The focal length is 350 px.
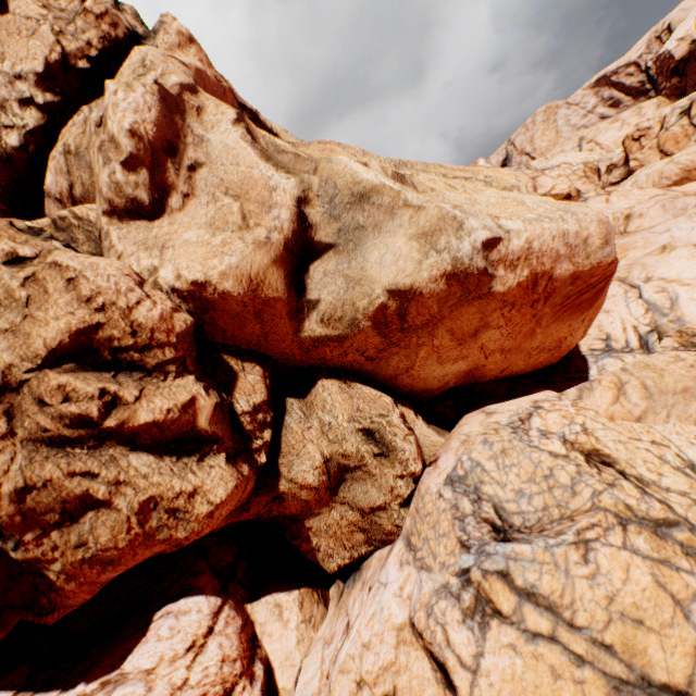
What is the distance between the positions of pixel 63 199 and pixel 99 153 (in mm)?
2853

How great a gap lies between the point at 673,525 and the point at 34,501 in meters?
11.1

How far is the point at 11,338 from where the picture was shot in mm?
5836

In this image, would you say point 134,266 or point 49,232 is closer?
point 134,266

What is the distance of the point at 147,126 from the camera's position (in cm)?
657

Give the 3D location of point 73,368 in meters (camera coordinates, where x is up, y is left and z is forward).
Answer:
(-0.35, 4.73, 5.99)

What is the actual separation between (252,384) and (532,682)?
22.9ft

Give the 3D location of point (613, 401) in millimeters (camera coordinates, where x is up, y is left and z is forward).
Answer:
(-1297, -6405, 8383)

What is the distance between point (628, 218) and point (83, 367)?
18.7 metres

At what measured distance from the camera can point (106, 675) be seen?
7.68 metres

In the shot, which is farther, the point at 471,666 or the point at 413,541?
the point at 413,541

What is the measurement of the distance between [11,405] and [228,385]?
3.56 meters

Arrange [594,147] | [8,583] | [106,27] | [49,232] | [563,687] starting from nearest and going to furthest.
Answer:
[563,687] → [8,583] → [49,232] → [106,27] → [594,147]

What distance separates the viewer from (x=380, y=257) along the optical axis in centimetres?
691

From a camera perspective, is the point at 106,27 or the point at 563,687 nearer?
the point at 563,687

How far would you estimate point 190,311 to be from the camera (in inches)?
273

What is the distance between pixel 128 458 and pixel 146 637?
523 centimetres

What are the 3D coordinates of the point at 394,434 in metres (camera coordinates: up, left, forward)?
(-2.08, -1.11, 8.37)

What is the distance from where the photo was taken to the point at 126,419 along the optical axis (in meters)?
6.03

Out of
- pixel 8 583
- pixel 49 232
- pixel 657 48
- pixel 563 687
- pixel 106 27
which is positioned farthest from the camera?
pixel 657 48

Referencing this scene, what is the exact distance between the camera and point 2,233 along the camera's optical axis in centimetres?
808

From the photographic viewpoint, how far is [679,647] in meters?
4.97

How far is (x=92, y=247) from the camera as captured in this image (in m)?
7.88
